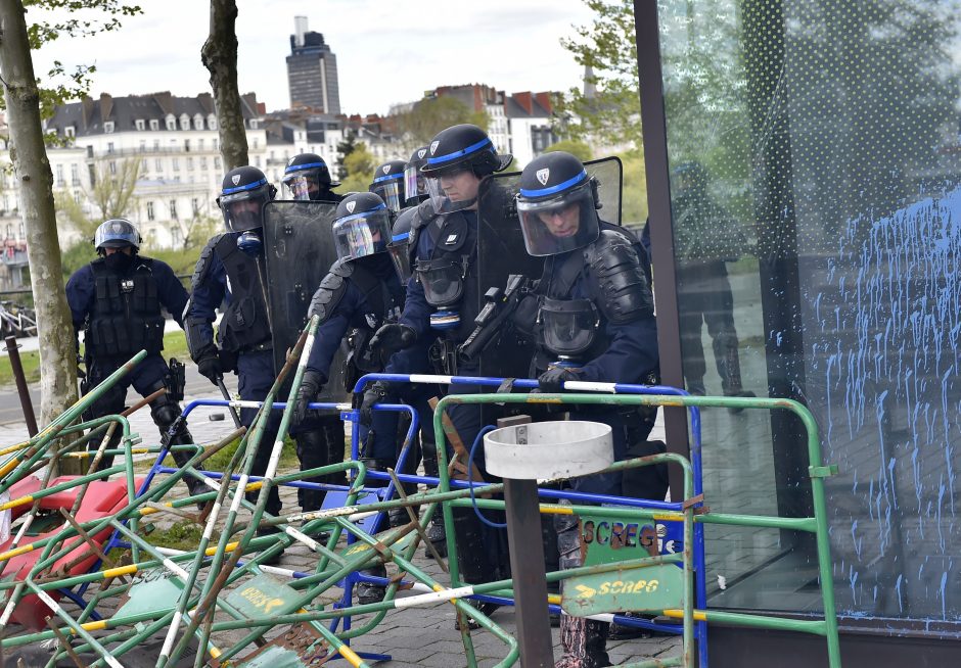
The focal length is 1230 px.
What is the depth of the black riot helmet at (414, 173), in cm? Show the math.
Opposite edges: (414, 150), (416, 205)
Real span: about 33.9 cm
Span in pixels = sqrt((416 - 414)^2 + (205 - 150)^2) = 55 px
Distance = focal length * real span / span in pixels = 1230 * 33.9 / 55 = 758.1 cm
